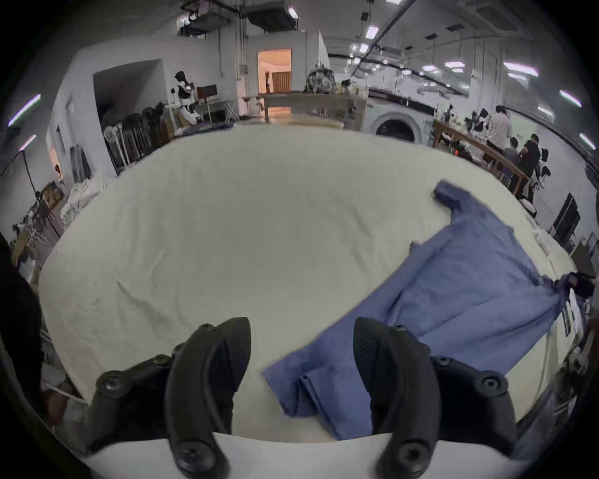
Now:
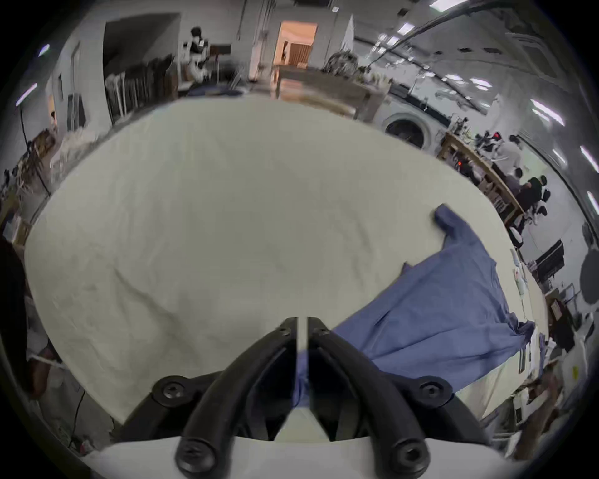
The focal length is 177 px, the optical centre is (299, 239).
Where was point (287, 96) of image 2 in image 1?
[277, 122]
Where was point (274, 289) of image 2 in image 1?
[270, 284]
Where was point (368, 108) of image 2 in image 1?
[355, 118]
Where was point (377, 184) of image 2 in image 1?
[370, 177]
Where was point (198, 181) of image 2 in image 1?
[196, 202]
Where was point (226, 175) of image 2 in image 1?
[221, 193]
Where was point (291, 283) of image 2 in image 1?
[287, 276]
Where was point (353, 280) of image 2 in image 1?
[355, 266]
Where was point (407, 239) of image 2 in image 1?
[410, 221]
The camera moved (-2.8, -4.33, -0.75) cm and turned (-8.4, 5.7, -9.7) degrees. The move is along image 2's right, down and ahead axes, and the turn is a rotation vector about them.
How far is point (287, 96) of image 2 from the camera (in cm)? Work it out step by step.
Same point in image 1: (277, 122)
Lens distortion: too large to triangulate
Depth by eye ≈ 131.3 cm
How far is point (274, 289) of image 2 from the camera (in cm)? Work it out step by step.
Same point in image 1: (270, 284)
Lens distortion: small
Corrected for the turn = (270, 284) rotated by (8.4, -5.7, 9.7) degrees = (247, 251)
Disparity in y = 251 - 289 = -38 px
Pixels from centre = 251 - 239 = 12 px
Depth = (focal length * move down - pixels from centre * move ahead) / disparity = (177 * (-4.33) - 12 * (-0.75)) / (-38) = (-766.41 - (-9)) / (-38) = -757.41 / (-38) = 19.9 cm
